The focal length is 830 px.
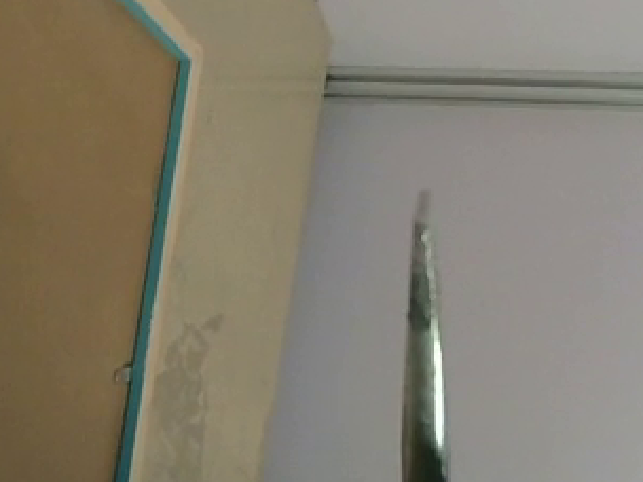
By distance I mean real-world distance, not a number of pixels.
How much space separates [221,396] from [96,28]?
0.304 metres

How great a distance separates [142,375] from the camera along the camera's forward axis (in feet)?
1.593

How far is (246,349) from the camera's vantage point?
2.240 ft

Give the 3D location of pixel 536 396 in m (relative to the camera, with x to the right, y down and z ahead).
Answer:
(0.205, 0.148, 0.769)

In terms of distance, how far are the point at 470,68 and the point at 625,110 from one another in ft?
0.562

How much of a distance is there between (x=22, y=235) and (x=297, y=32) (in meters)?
0.445

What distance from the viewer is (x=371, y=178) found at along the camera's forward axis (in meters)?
0.884

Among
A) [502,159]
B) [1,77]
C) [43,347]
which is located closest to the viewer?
[1,77]

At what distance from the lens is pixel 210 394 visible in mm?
614

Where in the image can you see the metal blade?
(426,375)

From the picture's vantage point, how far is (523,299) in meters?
0.804

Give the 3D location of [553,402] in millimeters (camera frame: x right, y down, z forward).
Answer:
(220, 154, 764)

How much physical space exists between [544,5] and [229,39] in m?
0.321

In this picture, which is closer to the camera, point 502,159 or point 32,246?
point 32,246

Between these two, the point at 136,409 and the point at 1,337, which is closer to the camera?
the point at 1,337

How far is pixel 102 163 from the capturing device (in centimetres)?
44.3

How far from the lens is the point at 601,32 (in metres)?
0.783

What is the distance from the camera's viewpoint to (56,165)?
0.404 meters
